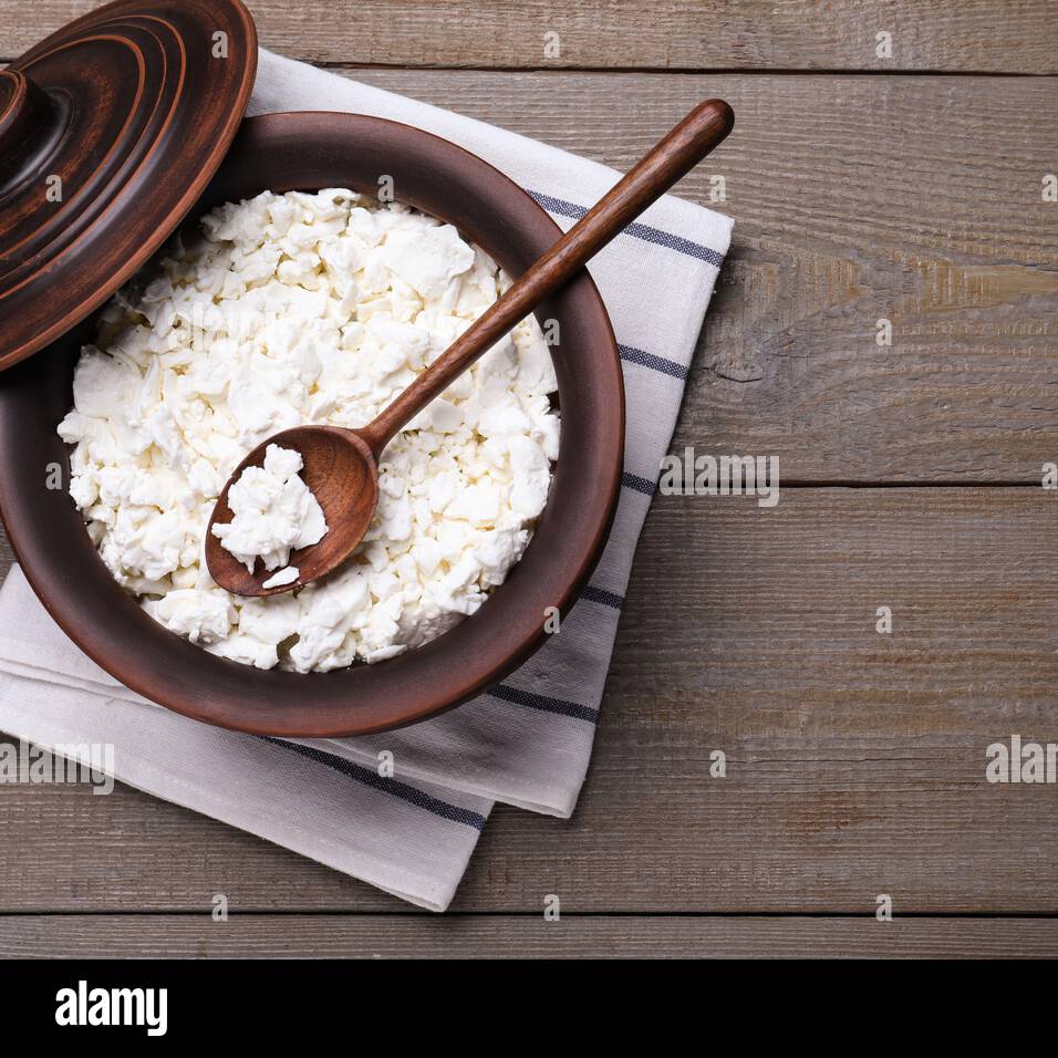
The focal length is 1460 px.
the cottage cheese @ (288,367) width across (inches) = 6
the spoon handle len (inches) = 6
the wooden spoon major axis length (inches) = 8
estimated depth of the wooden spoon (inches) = 17
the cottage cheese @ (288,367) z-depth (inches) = 17
